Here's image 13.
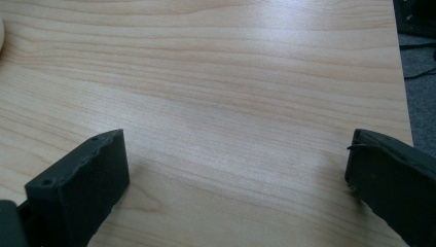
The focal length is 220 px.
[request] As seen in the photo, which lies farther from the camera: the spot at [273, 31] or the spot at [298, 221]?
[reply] spot at [273, 31]
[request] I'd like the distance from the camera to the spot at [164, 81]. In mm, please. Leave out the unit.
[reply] 117
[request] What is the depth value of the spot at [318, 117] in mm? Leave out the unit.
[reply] 106
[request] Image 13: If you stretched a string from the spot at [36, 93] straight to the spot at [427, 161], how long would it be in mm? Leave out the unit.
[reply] 162
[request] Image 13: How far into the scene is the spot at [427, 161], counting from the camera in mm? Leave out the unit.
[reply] 60
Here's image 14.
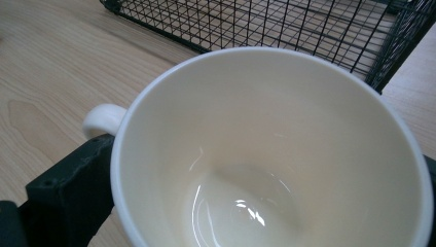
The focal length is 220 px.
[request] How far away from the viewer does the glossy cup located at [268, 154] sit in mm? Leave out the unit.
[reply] 108
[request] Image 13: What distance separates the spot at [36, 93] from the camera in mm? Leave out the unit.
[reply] 115
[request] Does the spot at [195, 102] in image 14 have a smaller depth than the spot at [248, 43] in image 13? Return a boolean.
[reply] True
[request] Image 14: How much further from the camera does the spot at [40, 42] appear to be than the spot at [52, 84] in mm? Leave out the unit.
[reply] 44
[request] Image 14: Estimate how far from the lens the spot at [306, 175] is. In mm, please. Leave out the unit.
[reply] 96
